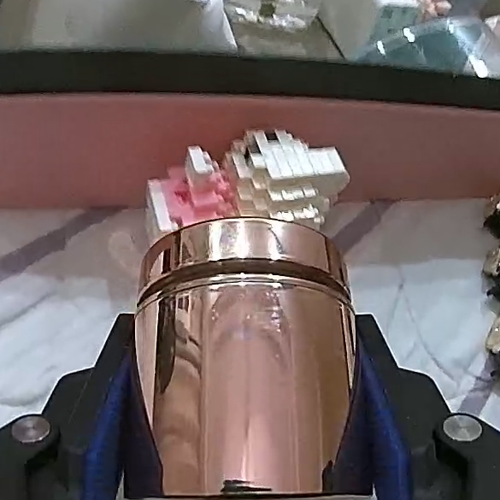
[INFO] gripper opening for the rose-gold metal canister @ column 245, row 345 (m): 0.039
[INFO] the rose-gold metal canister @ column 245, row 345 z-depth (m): 0.085
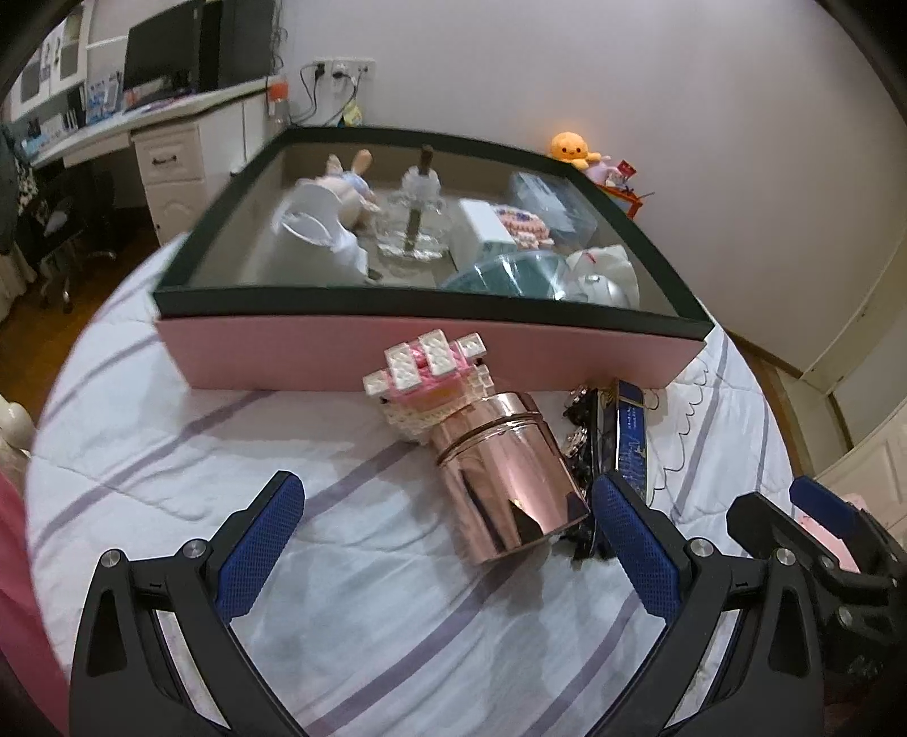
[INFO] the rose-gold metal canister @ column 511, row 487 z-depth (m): 0.106
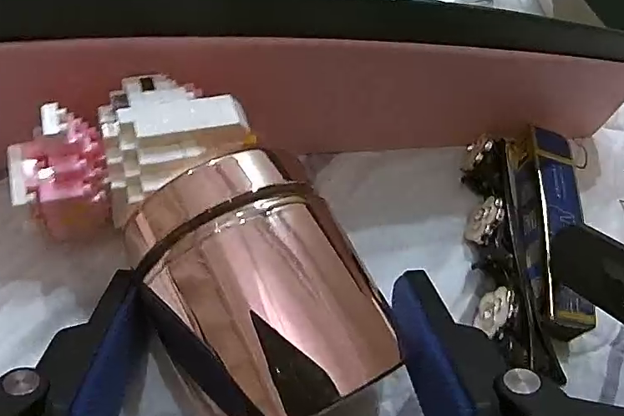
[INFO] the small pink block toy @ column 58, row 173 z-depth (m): 0.101
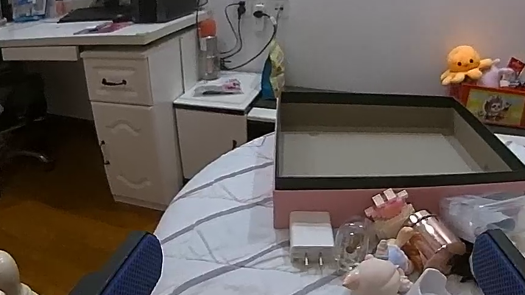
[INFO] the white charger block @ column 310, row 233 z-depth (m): 0.331
